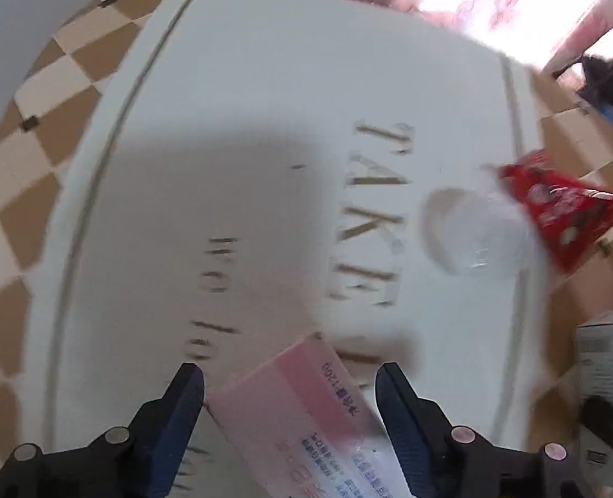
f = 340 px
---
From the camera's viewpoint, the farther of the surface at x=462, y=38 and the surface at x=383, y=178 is the surface at x=462, y=38.
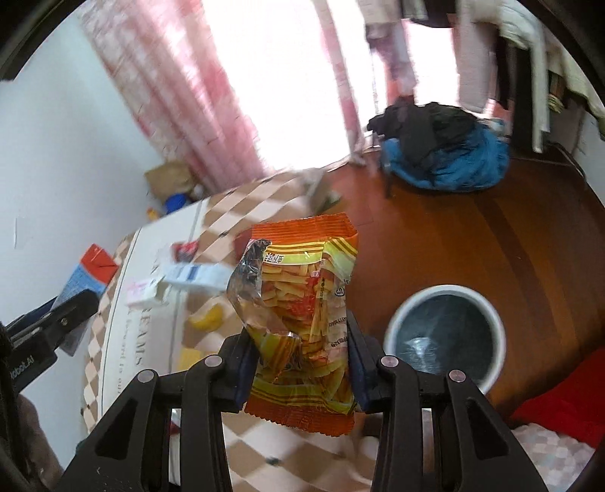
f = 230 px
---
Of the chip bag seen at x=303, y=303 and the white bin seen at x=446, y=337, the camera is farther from the white bin.
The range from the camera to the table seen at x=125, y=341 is 33.9 cm.
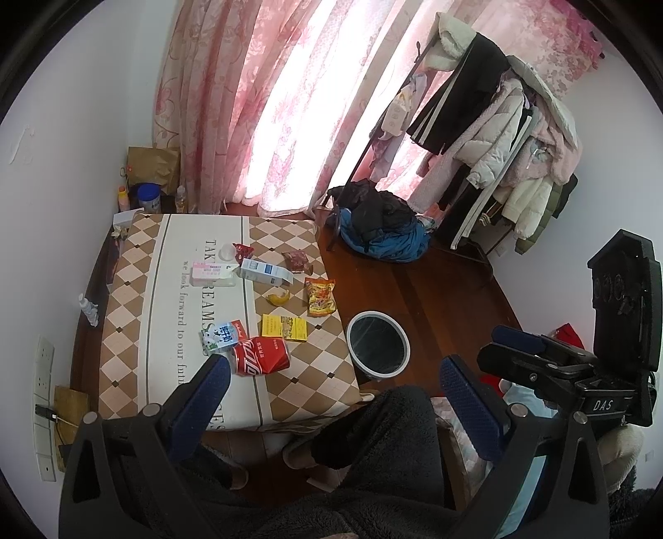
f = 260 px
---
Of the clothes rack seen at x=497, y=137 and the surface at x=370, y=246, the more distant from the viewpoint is the surface at x=370, y=246.
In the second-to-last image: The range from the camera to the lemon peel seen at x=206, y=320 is 30.3 cm.
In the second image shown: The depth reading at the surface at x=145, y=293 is 34.3 cm.
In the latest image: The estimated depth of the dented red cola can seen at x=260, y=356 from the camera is 45.8 cm.
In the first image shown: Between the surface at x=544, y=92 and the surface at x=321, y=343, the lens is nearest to the surface at x=321, y=343.
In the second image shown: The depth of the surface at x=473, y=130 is 61.7 cm.
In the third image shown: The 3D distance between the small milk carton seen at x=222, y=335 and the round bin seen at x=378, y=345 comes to 67.3 cm.
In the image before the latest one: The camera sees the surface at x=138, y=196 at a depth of 99.9 cm.
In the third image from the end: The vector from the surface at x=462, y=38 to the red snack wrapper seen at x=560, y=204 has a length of 13.1 cm.
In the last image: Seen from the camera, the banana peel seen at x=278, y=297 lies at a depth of 56.8 cm.
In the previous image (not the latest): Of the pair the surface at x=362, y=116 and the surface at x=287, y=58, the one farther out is the surface at x=362, y=116.
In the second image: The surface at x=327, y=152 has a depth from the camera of 100.9 cm.
